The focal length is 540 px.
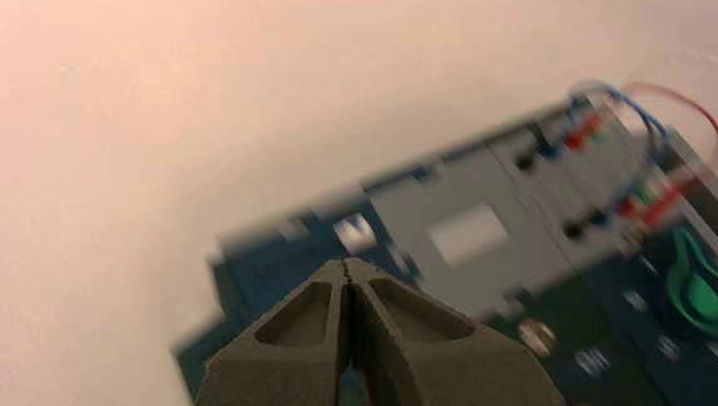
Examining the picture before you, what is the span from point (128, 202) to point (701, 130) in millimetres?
529

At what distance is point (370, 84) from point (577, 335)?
0.917 feet

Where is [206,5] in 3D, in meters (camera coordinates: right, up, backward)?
(-0.151, 0.195, -0.517)

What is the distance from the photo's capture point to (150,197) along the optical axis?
1.387 ft

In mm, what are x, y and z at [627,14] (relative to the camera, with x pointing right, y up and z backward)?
(287, 204, -602)

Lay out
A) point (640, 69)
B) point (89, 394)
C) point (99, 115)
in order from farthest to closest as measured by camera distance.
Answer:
point (640, 69) > point (99, 115) > point (89, 394)

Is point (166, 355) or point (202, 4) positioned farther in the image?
point (202, 4)

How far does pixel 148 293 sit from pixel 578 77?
44.9cm

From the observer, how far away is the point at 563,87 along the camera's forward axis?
21.43 inches

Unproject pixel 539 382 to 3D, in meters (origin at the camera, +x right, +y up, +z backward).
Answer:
(0.021, -0.021, -0.065)

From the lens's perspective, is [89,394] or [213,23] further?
[213,23]

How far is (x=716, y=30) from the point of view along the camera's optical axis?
61.2cm

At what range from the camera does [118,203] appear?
416 millimetres

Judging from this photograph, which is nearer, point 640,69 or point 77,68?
point 77,68

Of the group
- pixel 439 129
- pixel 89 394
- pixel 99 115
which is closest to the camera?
pixel 89 394

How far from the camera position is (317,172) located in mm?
458

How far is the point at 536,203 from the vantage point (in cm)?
37.8

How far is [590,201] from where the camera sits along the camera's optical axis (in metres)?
0.386

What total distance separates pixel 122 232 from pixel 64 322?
0.077 meters

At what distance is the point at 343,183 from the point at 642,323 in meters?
0.233

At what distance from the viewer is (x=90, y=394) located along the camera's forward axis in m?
0.356

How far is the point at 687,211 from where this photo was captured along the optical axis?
0.397 meters

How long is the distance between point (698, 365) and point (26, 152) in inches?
19.76
